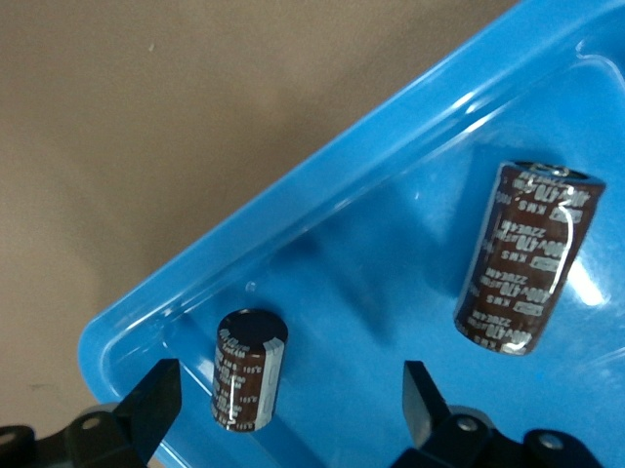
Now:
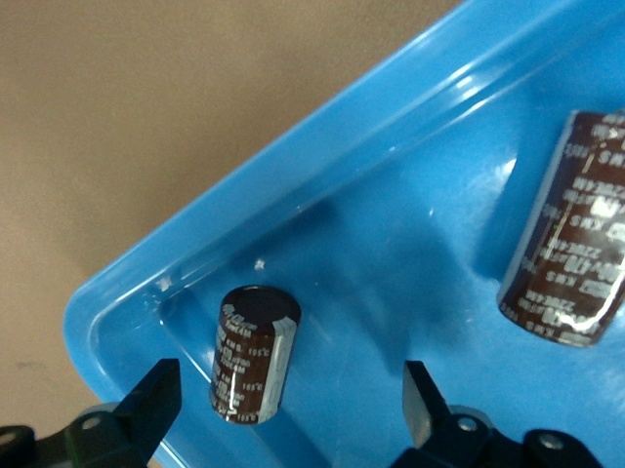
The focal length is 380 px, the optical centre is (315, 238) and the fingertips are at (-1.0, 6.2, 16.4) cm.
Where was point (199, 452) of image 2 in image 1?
[201, 456]
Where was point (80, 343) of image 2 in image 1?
[93, 369]
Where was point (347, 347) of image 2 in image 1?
[332, 358]
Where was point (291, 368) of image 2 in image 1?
[282, 379]
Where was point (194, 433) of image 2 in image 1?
[197, 439]
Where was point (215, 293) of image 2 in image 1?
[212, 318]
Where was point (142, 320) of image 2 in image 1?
[148, 344]
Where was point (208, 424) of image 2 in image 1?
[210, 432]
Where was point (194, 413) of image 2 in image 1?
[197, 422]
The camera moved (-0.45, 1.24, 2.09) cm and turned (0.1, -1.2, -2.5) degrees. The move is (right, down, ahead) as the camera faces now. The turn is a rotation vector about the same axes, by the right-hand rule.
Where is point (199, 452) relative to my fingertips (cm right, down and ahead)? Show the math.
Match in image 1: (201, 456)
Lens distortion: small
Without the rotation = (201, 456) rotated by (-0.1, 1.2, 2.5) degrees = (200, 451)
Shift in x = 200 - 199 = 1 px, too small to triangulate
Depth ≈ 16.3 cm
Right of the camera = (x - centre x) × depth / focal length = (199 - 315) × 16.3 / 380 = -5.0 cm
Down from the camera = (y - centre y) × depth / focal length = (452 - 238) × 16.3 / 380 = 9.2 cm
From the fingertips = (right, down, depth) - fingertips = (-5.0, 9.2, 16.3) - (-1.0, 6.2, 16.4) = (-4.0, 3.0, -0.1) cm
Between the fingers? no
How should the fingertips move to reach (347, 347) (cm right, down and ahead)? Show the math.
Match in image 1: (332, 358)
Lens distortion: small
Without the rotation = (332, 358) rotated by (-0.1, 1.2, 2.5) degrees = (335, 360)
Shift in y = 360 - 347 = 13 px
Pixels from centre = 360 - 238 = 122 px
Depth = (focal length × move down - pixels from centre × move ahead) / shift = (380 × 1.24 - 122 × 2.09) / 13 = (471.2 - 254.98) / 13 = 216.22 / 13 = 16.6 cm
Right of the camera = (x - centre x) × depth / focal length = (347 - 315) × 16.6 / 380 = 1.4 cm
Down from the camera = (y - centre y) × depth / focal length = (347 - 238) × 16.6 / 380 = 4.8 cm
From the fingertips = (right, down, depth) - fingertips = (1.4, 4.8, 16.6) - (-1.0, 6.2, 16.4) = (2.4, -1.4, 0.2) cm
Between the fingers? maybe
